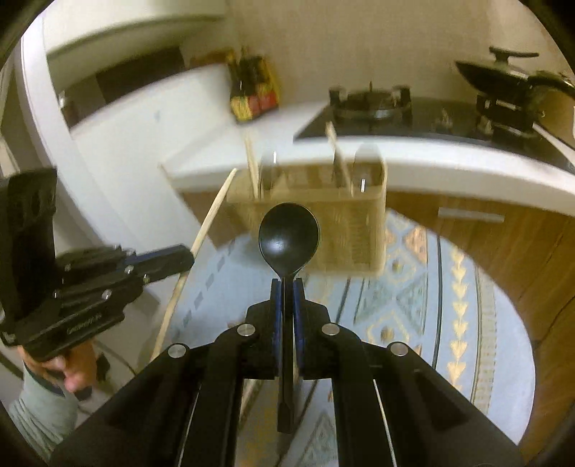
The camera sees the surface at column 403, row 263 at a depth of 28.3 cm.
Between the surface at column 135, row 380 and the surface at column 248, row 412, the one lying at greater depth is the surface at column 248, row 412.
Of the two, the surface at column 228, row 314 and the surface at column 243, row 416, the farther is the surface at column 228, row 314.
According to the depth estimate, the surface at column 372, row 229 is 22.4 cm from the camera.
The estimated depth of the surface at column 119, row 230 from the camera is 41.9 cm.
